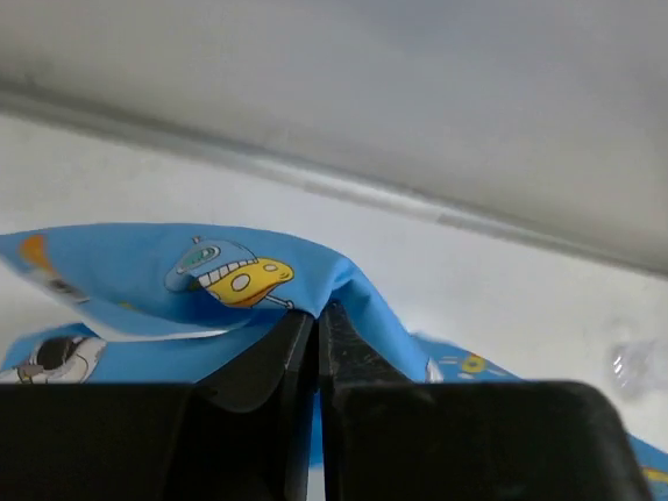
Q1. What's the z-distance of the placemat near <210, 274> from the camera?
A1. 148 millimetres.

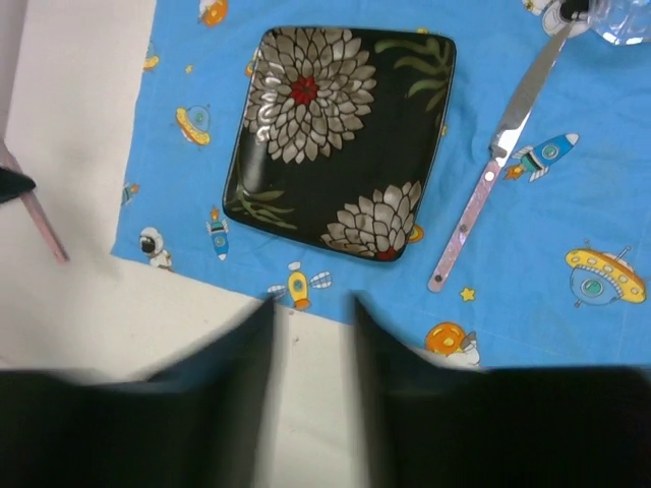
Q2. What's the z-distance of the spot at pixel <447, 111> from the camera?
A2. 339 millimetres.

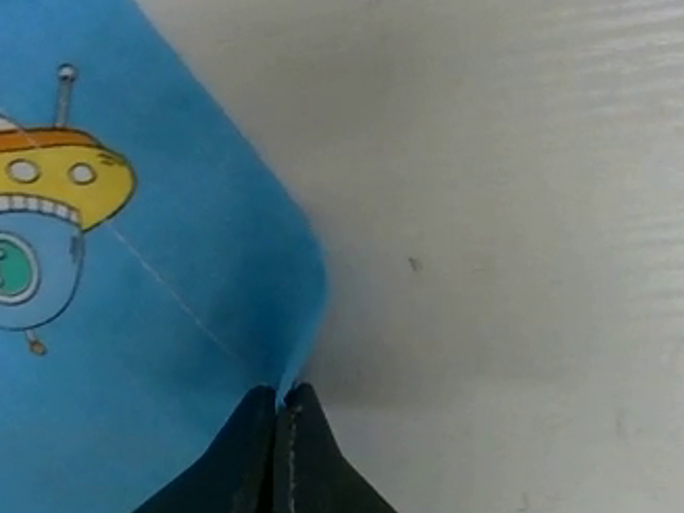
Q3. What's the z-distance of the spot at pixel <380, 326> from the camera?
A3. 143 millimetres.

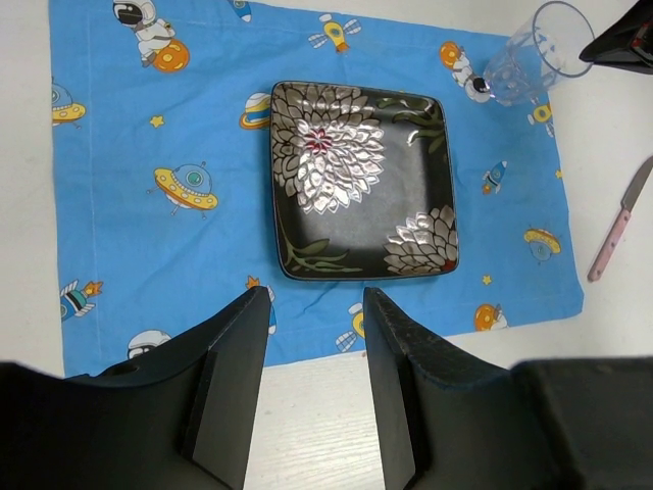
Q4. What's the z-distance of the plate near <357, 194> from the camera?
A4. 404 millimetres.

